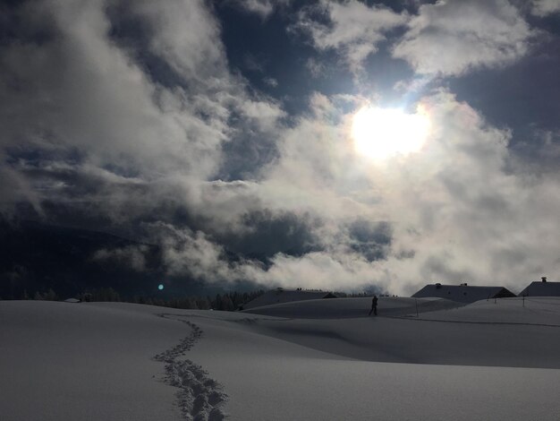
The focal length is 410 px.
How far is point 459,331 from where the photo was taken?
27.7 meters

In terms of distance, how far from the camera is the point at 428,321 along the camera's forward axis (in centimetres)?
3241

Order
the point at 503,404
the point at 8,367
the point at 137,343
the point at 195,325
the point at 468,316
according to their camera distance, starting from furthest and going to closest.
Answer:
the point at 468,316 → the point at 195,325 → the point at 137,343 → the point at 8,367 → the point at 503,404

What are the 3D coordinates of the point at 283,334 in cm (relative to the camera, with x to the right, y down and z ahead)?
(22, 878, 2888)

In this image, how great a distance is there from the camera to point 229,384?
27.8 feet

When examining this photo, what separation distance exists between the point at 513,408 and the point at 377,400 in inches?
87.4

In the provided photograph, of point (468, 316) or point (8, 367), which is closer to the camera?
point (8, 367)

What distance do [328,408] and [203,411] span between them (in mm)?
2106

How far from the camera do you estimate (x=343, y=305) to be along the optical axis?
61375 millimetres

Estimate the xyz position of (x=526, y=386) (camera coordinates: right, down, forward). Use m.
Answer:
(5.35, 3.81, 8.84)

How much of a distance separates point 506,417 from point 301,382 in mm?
4134

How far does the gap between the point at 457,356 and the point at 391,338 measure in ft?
17.2

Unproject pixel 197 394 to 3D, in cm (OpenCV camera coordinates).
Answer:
(-159, 353, 783)

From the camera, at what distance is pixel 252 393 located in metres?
7.76

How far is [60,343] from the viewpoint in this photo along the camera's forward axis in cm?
1445

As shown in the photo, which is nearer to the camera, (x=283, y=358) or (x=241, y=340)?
(x=283, y=358)

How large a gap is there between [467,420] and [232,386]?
4386 mm

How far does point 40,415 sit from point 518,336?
90.4 feet

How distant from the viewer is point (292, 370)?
432 inches

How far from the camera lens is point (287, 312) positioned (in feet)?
196

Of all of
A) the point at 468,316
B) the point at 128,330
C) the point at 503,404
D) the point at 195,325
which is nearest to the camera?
the point at 503,404

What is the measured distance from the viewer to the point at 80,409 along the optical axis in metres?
6.57

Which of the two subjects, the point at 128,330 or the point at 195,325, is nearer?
the point at 128,330
